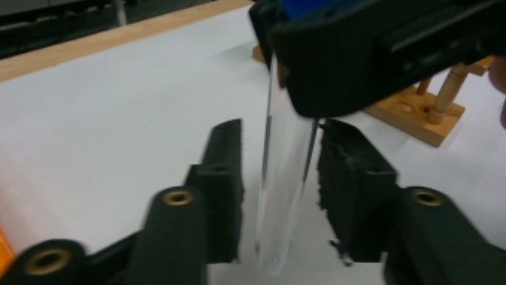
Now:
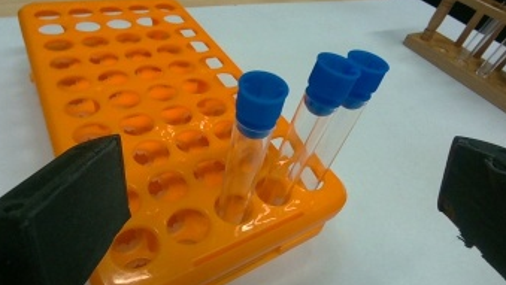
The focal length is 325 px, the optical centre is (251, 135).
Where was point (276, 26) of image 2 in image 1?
[101, 78]
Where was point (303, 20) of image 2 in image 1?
[138, 61]
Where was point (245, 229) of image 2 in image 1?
out of view
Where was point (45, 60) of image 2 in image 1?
out of view
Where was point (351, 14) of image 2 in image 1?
[198, 37]
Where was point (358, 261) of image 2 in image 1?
out of view
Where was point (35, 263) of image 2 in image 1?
on the gripper
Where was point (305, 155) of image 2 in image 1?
out of view
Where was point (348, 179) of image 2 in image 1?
hidden
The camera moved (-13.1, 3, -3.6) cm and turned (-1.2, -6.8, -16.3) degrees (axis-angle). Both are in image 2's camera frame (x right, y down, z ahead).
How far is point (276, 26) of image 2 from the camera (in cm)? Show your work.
In image 1: (101, 78)
Lens distortion: small
Without the rotation = (101, 78) rotated by (1.2, 6.8, 16.3) degrees = (166, 41)
Parallax in x = 166 − 276 = -110 px
Pixels from centre = 166 − 251 = -85 px
Depth = (focal length × move right − pixels from centre × move ahead) ÷ parallax = (325 × (-13.1) − (-85) × (-3.6)) ÷ (-110) = (-4257.5 − 306) ÷ (-110) = -4563.5 ÷ (-110) = 41.5 cm
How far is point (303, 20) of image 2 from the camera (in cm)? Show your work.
In image 1: (138, 61)
Lens distortion: small
Without the rotation = (138, 61) rotated by (1.2, 6.8, 16.3) degrees = (204, 33)
Parallax in x = 204 − 303 = -99 px
Pixels from centre = 204 − 251 = -47 px
Depth = (focal length × move right − pixels from centre × move ahead) ÷ parallax = (325 × (-13.1) − (-47) × (-3.6)) ÷ (-99) = (-4257.5 − 169.2) ÷ (-99) = -4426.7 ÷ (-99) = 44.7 cm
